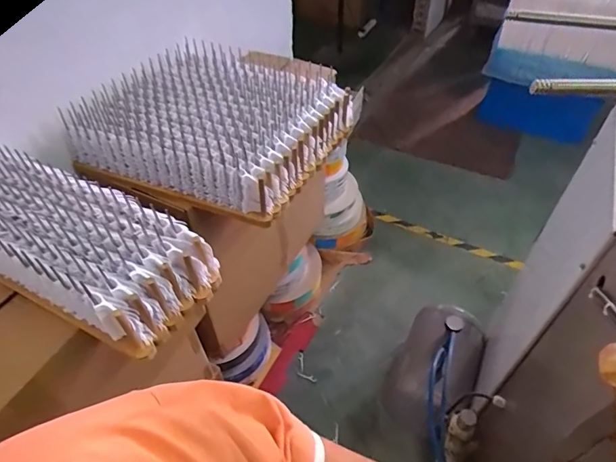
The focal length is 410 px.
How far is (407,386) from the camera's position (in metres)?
1.20

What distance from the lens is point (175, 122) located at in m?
0.85

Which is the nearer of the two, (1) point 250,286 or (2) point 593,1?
(2) point 593,1

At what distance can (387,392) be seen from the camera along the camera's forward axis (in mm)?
1372

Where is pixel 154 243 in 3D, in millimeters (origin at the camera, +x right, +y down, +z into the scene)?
(-229, 19, 618)

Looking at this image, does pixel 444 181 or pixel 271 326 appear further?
pixel 444 181

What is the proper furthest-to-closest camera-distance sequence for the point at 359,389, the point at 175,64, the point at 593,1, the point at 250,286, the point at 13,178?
the point at 359,389 → the point at 250,286 → the point at 175,64 → the point at 13,178 → the point at 593,1

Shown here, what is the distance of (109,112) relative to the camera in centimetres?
85.6

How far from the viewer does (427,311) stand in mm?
1379

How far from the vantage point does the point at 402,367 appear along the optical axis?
130.0 centimetres

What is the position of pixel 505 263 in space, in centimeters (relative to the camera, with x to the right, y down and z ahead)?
(87.3, 14.5, 183.0)

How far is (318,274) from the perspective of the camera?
1632mm

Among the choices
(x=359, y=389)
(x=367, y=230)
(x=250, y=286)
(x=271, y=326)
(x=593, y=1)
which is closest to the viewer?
(x=593, y=1)

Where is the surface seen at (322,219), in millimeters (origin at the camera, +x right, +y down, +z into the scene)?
(60, -47, 1653)

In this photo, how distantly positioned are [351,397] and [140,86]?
3.737 feet

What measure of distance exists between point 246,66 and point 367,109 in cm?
174.4

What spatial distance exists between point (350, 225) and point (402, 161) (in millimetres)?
399

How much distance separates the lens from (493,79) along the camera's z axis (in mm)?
2360

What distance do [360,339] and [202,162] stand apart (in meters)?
0.96

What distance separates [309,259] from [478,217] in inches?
34.99

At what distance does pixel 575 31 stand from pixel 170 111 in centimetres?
73.8

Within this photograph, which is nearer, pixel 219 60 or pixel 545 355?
pixel 545 355

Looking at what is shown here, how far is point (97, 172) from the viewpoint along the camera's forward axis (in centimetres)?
89.9
